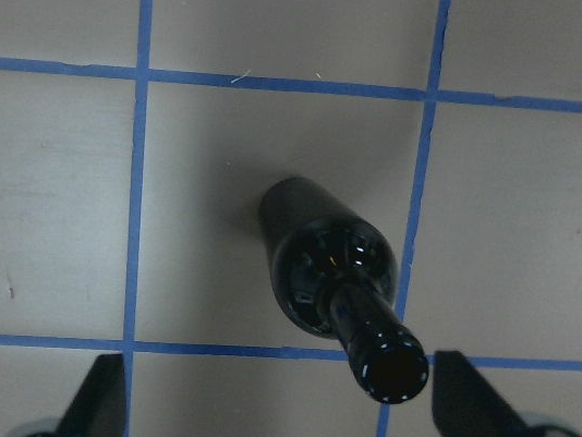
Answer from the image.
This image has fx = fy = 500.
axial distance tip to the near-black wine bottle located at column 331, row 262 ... 10.8 centimeters.
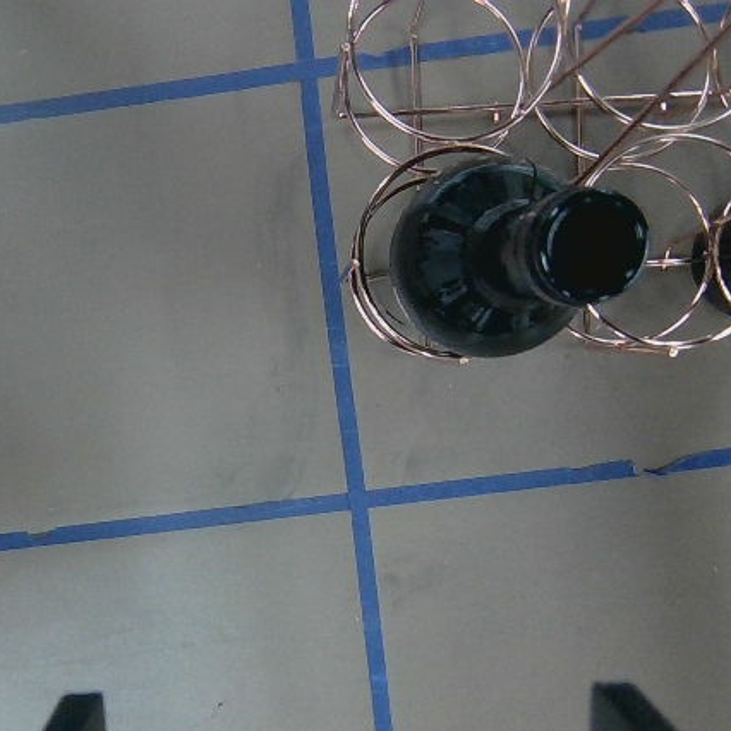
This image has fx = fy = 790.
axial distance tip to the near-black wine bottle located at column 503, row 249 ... 6.7 centimeters.
